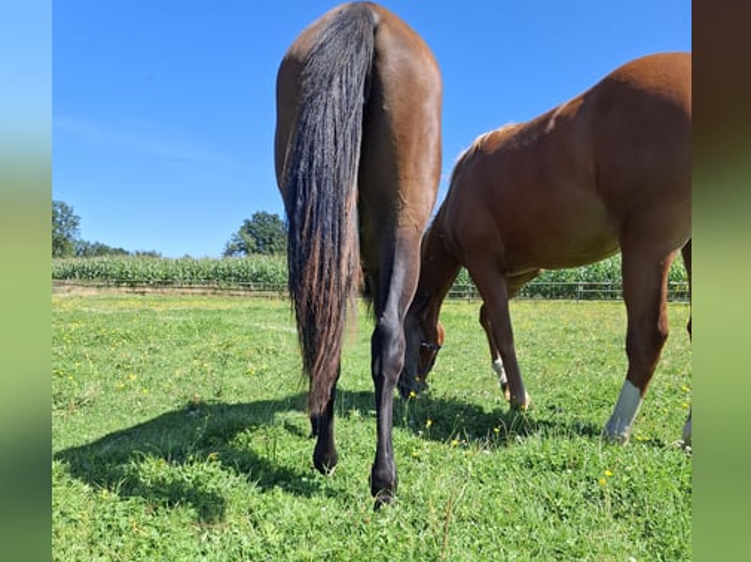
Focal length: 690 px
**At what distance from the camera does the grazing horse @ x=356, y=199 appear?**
About 6.7 feet.

